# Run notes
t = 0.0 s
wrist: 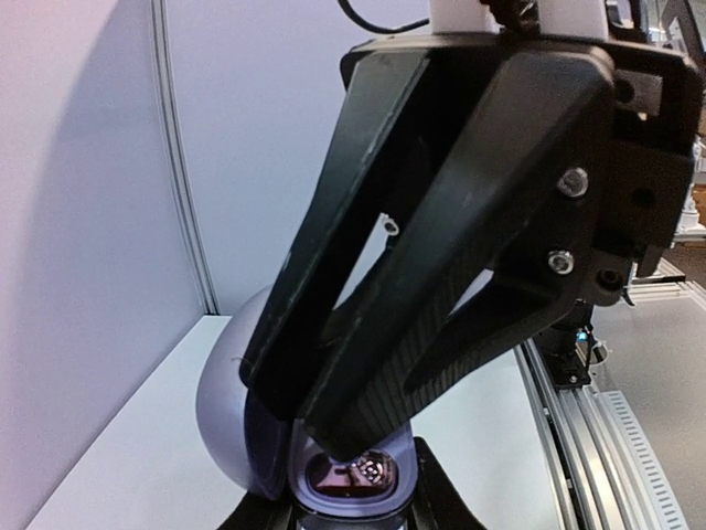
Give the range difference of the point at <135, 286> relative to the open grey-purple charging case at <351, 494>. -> 592 mm
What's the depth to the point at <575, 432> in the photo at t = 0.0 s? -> 434 mm
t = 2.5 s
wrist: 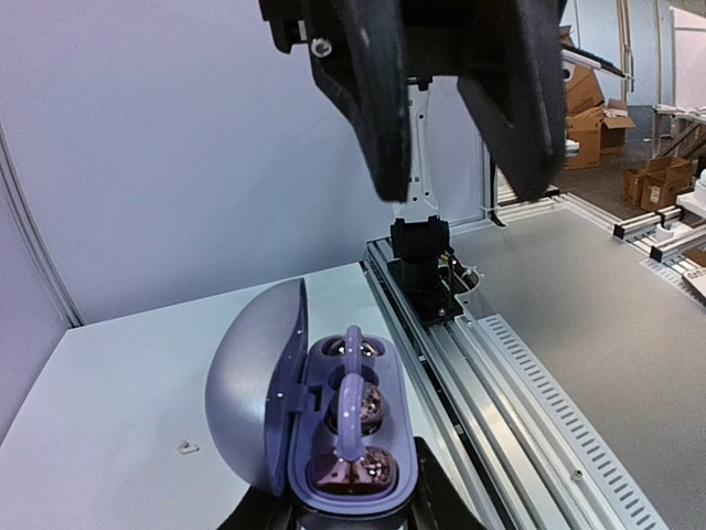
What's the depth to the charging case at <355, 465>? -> 66 mm
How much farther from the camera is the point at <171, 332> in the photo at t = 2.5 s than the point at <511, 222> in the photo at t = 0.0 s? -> 581 mm
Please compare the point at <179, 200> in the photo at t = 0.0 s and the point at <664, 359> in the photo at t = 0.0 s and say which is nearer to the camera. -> the point at <664, 359> in the photo at t = 0.0 s
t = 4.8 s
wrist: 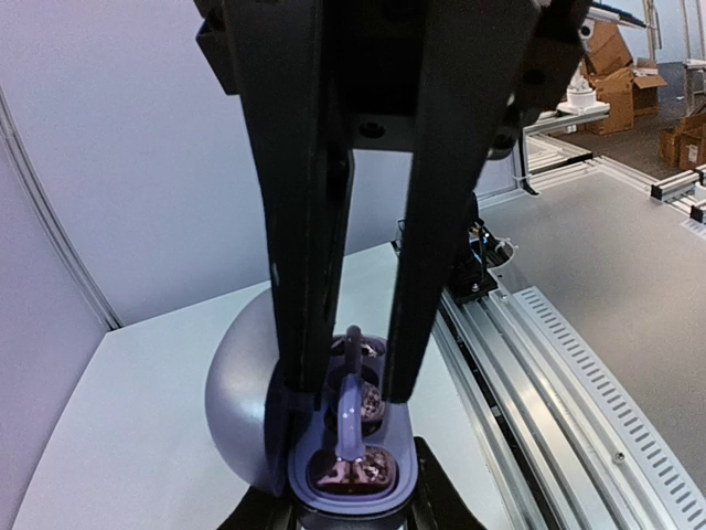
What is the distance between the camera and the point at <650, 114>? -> 3255 mm
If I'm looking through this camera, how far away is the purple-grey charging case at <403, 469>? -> 68 mm
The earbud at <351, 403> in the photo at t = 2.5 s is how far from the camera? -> 74 mm
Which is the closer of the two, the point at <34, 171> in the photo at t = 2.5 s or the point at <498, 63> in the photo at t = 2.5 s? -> the point at <498, 63> in the photo at t = 2.5 s
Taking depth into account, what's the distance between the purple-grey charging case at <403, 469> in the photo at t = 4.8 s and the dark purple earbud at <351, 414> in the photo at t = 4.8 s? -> 16 mm
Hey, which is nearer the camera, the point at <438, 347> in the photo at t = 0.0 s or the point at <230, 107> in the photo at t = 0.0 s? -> the point at <438, 347> in the photo at t = 0.0 s
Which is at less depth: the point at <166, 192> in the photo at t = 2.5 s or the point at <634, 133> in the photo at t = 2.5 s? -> the point at <166, 192> in the photo at t = 2.5 s
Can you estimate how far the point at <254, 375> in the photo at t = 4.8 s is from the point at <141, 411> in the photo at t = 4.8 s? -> 577 mm
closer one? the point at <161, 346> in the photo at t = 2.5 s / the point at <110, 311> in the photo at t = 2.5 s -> the point at <161, 346> in the photo at t = 2.5 s
